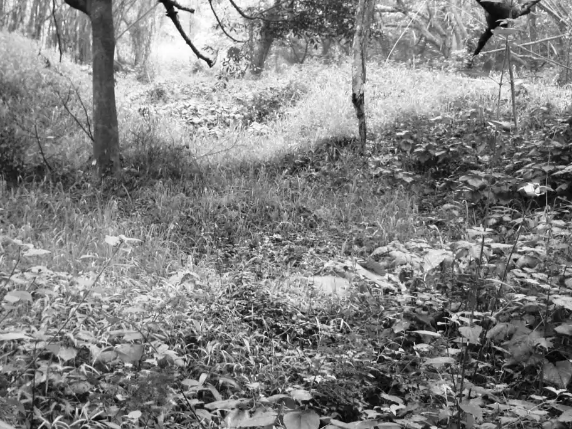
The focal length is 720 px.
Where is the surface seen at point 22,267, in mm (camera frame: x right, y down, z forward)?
(-1854, 373, 4913)

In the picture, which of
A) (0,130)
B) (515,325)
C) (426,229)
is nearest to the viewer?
(515,325)

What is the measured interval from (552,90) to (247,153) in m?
4.67

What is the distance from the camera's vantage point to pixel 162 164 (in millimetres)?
8138

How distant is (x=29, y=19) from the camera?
50.5ft

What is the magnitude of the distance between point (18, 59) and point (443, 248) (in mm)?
7848

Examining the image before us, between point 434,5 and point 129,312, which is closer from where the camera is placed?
point 129,312

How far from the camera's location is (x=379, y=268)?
283 cm

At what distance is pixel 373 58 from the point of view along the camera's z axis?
19.1 metres

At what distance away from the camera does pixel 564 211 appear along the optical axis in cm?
590

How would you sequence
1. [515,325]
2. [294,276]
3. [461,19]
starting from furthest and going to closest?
[461,19] > [294,276] > [515,325]

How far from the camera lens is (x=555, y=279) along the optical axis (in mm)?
3705

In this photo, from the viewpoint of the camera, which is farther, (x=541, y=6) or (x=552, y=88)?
(x=541, y=6)

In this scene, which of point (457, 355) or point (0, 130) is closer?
point (457, 355)

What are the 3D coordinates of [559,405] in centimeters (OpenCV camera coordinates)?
(112, 79, 310)

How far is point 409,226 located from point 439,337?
3.02 meters

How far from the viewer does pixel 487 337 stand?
3.27 meters

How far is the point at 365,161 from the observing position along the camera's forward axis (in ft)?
25.4

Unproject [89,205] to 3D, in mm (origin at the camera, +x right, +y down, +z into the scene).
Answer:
(-1916, -89, 6862)

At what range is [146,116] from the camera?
9809mm

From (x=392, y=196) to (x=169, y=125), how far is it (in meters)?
4.45

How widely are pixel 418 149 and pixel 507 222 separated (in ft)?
7.17

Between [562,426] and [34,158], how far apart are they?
20.3ft
